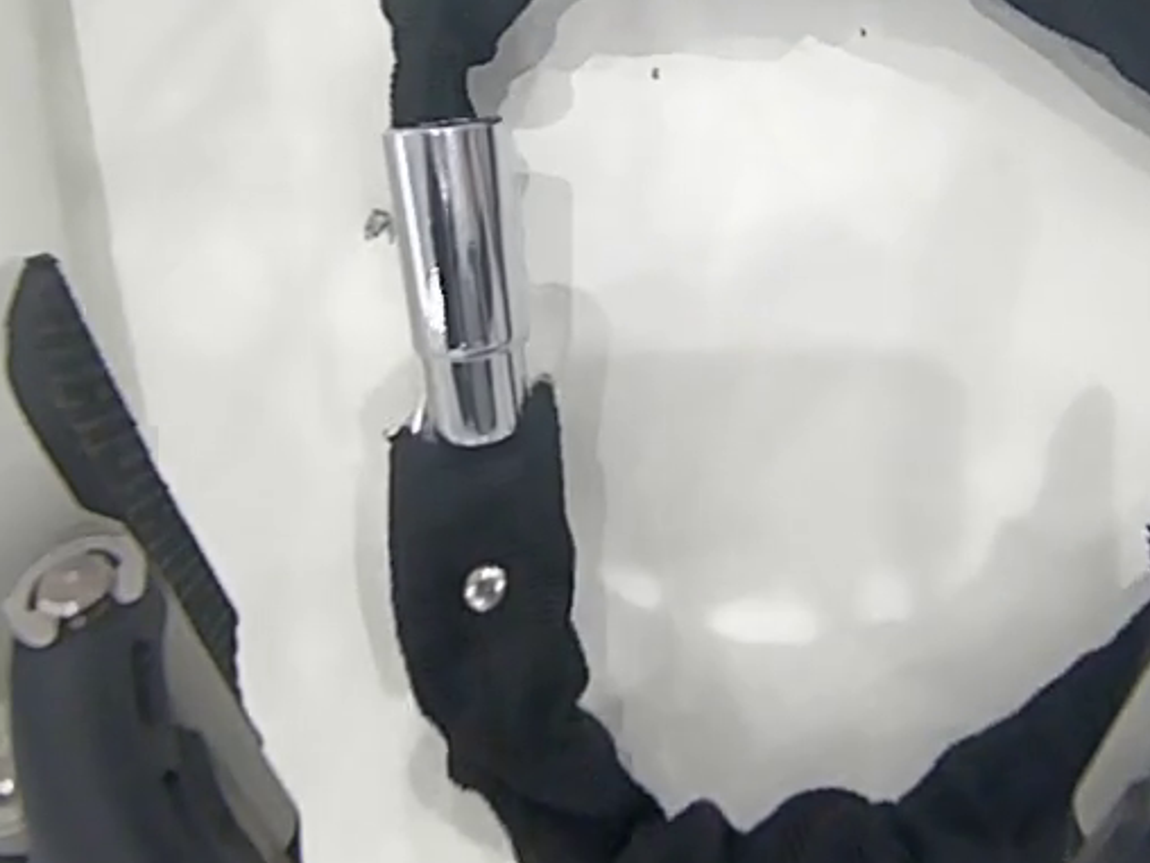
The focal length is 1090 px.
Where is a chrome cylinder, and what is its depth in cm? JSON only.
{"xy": [440, 168], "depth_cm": 16.1}
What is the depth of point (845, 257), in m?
0.20
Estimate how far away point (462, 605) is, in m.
0.17
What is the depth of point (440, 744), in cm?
18.2
